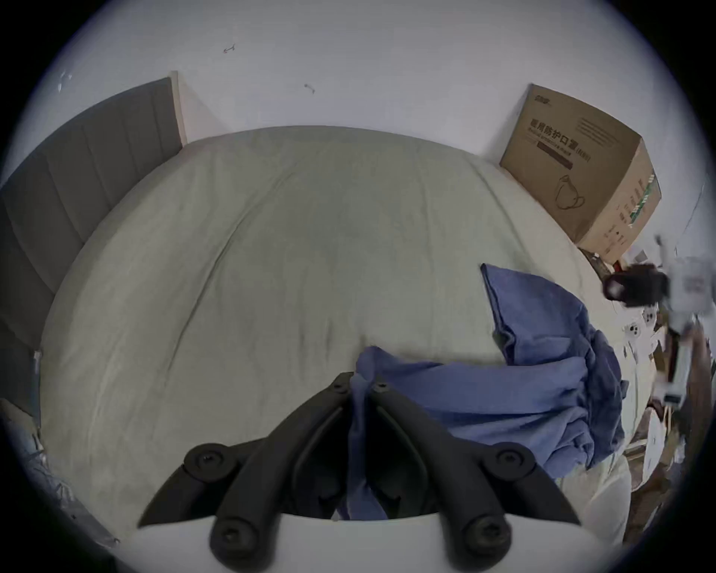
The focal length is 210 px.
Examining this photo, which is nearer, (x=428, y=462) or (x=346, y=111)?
(x=428, y=462)

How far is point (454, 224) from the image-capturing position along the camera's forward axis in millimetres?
333

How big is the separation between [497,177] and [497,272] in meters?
0.598

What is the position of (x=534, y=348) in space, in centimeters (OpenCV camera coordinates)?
(20.7, 7.1, 18.7)

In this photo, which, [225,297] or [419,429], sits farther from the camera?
[225,297]

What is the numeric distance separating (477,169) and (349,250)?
2.195 ft

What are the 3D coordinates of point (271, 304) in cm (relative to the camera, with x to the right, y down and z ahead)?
(-8.8, 1.7, 20.4)

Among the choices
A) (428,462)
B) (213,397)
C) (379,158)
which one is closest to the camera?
(428,462)

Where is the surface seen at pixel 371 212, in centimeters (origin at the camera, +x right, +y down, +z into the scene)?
(2.1, -11.6, 31.6)

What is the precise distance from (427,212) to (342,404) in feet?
1.123

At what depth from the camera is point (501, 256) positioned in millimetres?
302

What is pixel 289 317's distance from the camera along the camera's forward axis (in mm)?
198

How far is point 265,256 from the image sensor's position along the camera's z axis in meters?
0.239

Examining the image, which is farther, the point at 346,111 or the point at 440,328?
the point at 346,111

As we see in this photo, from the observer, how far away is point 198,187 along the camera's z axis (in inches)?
13.10

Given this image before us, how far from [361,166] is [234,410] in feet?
1.585

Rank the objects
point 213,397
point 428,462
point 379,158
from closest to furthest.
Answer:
1. point 428,462
2. point 213,397
3. point 379,158

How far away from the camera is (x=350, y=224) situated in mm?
292

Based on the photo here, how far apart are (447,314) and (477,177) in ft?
1.855

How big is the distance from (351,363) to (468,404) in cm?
11.1

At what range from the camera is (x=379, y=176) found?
1.321ft

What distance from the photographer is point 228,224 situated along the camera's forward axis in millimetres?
269

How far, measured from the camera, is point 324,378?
0.552 feet
